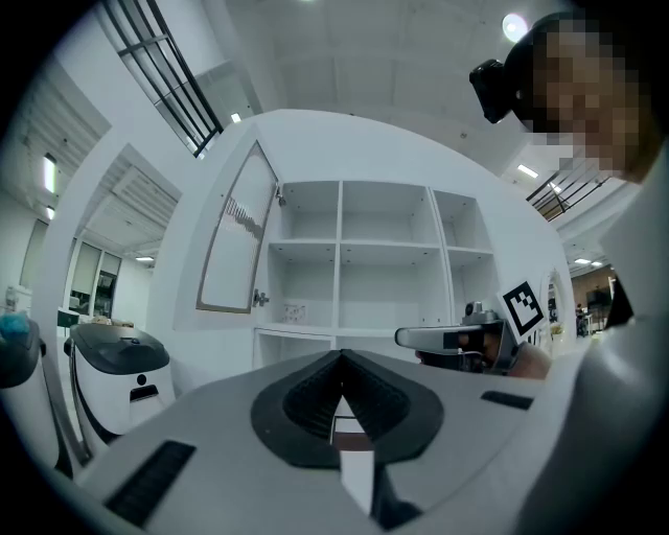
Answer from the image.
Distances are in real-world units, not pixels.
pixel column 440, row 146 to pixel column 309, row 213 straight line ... 137.7 centimetres
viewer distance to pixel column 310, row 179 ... 66.5 centimetres
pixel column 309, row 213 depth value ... 87.2 centimetres
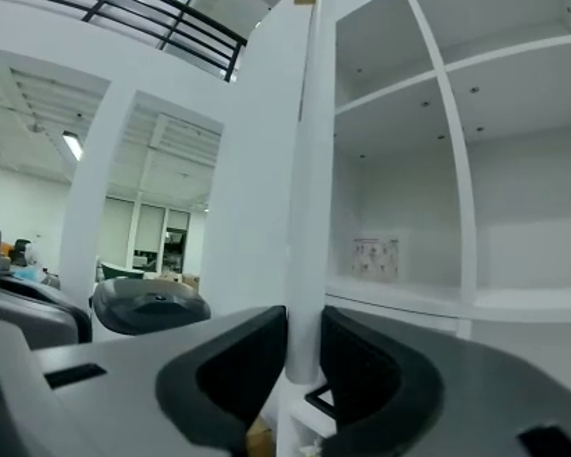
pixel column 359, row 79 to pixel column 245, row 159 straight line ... 81.6 centimetres
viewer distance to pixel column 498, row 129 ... 26.3 centimetres
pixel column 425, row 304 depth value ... 19.9 centimetres
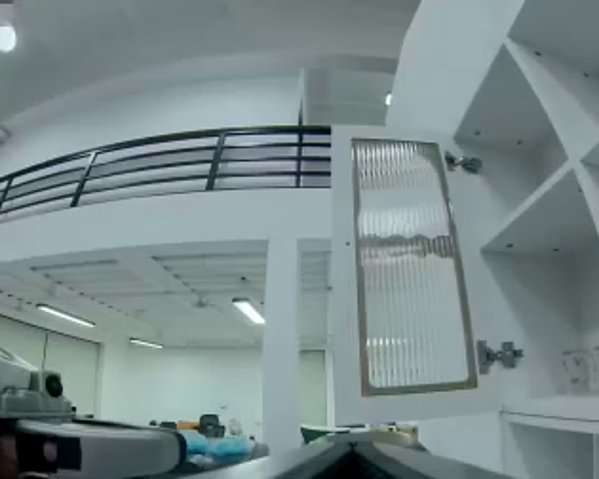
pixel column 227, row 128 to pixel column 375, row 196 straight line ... 272.4 centimetres
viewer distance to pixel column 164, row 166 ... 276.7 centimetres
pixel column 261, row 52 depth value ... 328.7 centimetres
